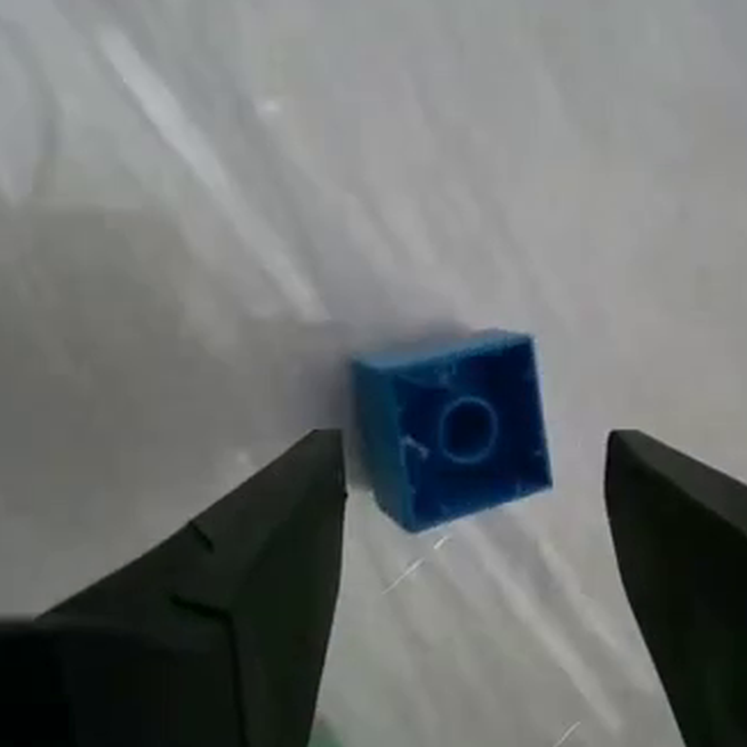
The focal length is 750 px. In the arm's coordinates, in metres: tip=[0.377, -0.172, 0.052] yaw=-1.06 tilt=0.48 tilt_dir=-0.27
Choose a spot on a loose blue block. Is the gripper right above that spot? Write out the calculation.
Loose blue block: at (451, 430)
Going straight down, the gripper lands at: (391, 444)
Offset right in the image ≈ 0.012 m
Offset up in the image ≈ 0.001 m
Image right, in the arm's axes = (cos(yaw), sin(yaw)) = (cos(-1.06), sin(-1.06)) = (0.489, -0.872)
Image up, in the arm's axes = (-sin(yaw), cos(yaw)) = (0.872, 0.489)
Move = offset right × image right + offset up × image up = 0.012 × (0.489, -0.872) + 0.001 × (0.872, 0.489) = (0.007, -0.010) m
Goal = tip + move = (0.377, -0.172) + (0.007, -0.010) = (0.384, -0.182) m
Length of the move = √(0.007² + (-0.010)²) = 0.012 m
Lined up (within 0.02 m)? 0.012 < 0.02, so yes
